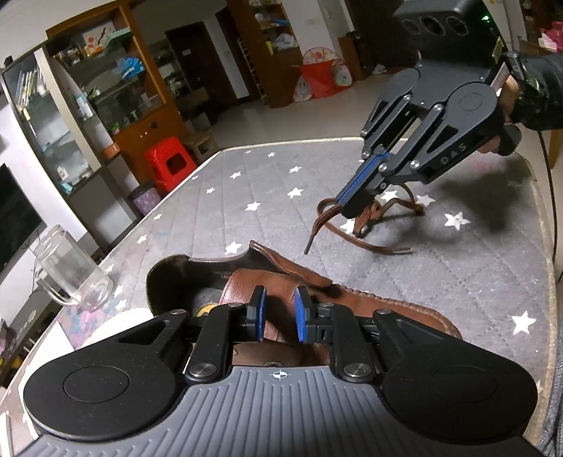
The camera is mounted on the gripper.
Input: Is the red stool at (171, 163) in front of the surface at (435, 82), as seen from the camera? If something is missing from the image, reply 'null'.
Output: No.
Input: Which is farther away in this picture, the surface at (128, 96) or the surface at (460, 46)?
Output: Looks like the surface at (128, 96).
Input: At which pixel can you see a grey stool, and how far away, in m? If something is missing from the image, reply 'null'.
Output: null
